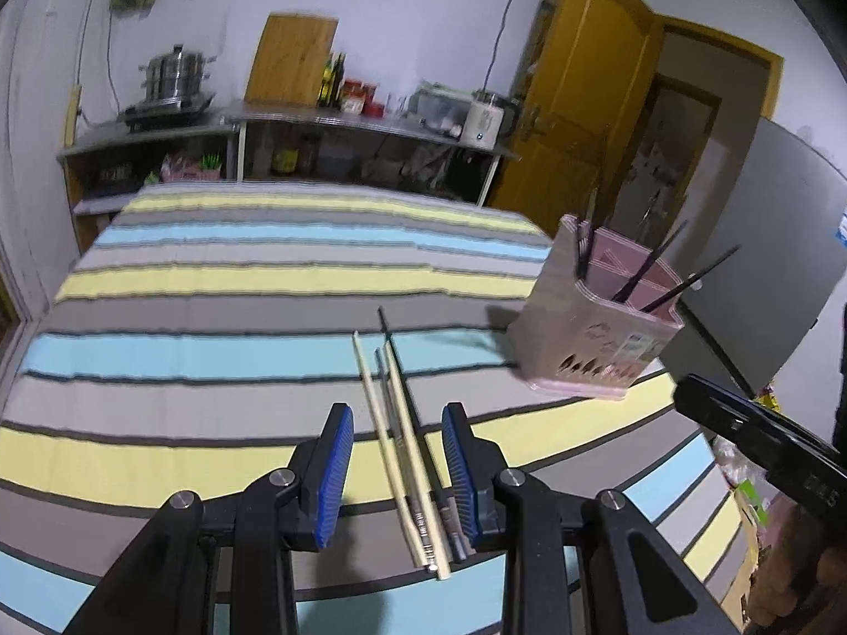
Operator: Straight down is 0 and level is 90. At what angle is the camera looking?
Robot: 51°.
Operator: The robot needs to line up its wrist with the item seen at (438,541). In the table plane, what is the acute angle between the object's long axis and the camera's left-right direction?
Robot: 75°.
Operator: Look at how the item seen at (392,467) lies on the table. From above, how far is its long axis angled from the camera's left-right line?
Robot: 72°.
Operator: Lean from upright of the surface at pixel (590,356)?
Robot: 1°.
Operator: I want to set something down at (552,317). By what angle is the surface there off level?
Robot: 88°.
